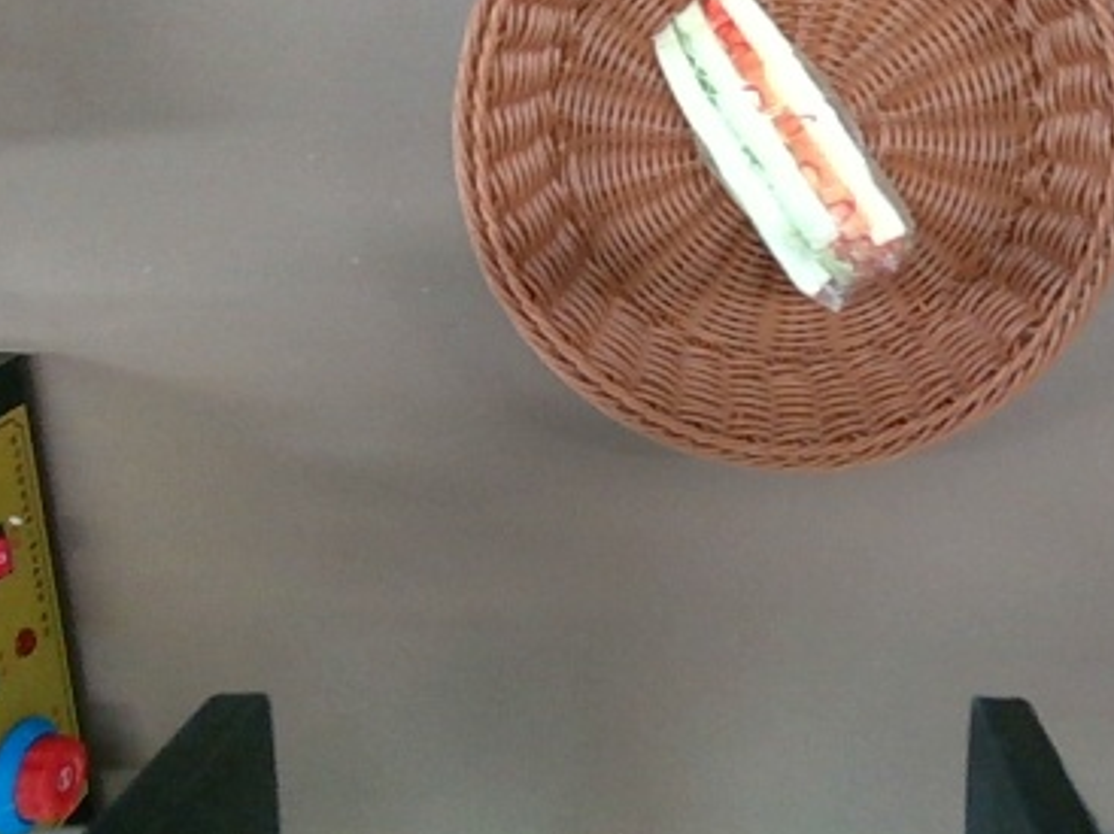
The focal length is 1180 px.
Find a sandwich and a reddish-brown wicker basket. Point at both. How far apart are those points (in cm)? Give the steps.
Sandwich: at (781, 137), depth ≈ 45.5 cm
Reddish-brown wicker basket: at (557, 262), depth ≈ 53.9 cm
Offset in the image plane ≈ 10.7 cm
Depth offset = 53.9 - 45.5 = 8.4 cm
Total distance = √(offset in the image plane² + depth offset²) = √(10.7² + 8.4²) = 13.6 cm
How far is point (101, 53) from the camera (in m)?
0.55
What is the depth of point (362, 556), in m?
0.62
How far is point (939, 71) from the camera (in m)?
0.52
